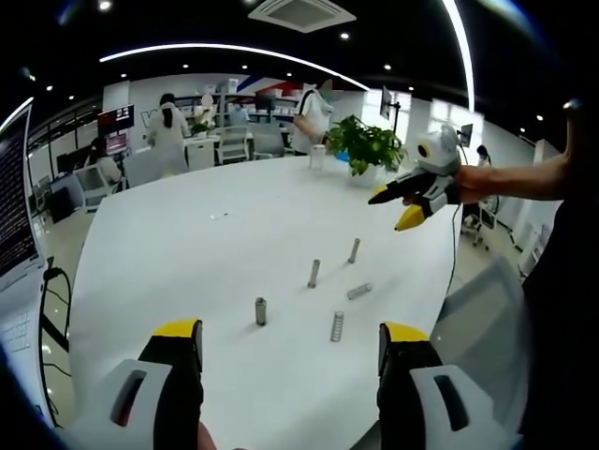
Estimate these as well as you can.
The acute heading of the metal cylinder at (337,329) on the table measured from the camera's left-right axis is 77 deg.
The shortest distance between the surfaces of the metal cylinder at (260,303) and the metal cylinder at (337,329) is 3.8 in.
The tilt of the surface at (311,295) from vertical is 90 deg.
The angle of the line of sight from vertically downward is 60 deg.
